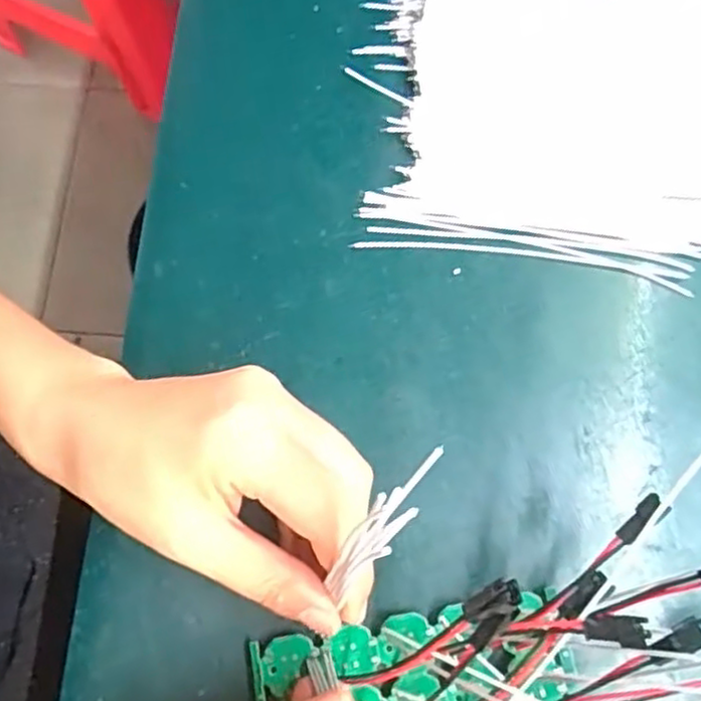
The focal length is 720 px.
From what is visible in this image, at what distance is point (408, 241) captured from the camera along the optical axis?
0.319 m

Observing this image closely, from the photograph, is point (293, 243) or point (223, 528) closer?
point (223, 528)

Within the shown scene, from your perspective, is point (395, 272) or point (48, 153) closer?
point (395, 272)

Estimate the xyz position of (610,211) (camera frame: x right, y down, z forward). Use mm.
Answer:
(116, -62, 317)

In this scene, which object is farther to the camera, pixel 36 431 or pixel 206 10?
pixel 206 10

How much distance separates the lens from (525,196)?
320 mm

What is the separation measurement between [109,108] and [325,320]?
973mm

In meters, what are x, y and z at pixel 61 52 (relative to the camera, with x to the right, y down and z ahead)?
(-0.445, -0.459, 1.103)

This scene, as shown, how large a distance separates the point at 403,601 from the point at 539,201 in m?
0.181

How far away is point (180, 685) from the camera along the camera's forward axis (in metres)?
0.279

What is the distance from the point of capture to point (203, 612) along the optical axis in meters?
0.284

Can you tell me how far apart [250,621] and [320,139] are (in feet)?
0.684

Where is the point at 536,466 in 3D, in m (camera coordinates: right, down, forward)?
(0.077, 0.048, 0.297)

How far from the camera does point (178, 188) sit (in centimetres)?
32.6

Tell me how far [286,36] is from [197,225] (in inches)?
4.05

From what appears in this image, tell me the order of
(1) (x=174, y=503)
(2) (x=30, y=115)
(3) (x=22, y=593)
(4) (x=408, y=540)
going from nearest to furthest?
(1) (x=174, y=503) → (4) (x=408, y=540) → (3) (x=22, y=593) → (2) (x=30, y=115)

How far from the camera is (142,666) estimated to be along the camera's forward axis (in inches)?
11.08

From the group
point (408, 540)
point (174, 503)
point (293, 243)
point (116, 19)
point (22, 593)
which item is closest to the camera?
point (174, 503)

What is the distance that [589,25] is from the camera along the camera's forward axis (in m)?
0.331

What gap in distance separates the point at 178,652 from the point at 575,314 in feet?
0.697

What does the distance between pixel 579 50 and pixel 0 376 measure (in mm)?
288

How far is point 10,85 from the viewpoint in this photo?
1139 mm

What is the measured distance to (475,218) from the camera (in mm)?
319
